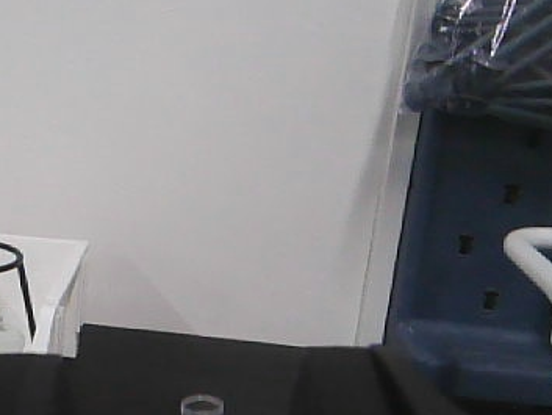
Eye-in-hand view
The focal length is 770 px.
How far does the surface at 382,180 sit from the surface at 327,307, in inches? 5.9 inches.
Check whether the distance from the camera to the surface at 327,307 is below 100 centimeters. Yes.
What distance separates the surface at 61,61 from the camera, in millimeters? 767 millimeters.
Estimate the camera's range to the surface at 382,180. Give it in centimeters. 81.6 centimeters.
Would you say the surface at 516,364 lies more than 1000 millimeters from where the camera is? No.
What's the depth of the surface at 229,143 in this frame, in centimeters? 80.0 centimeters.
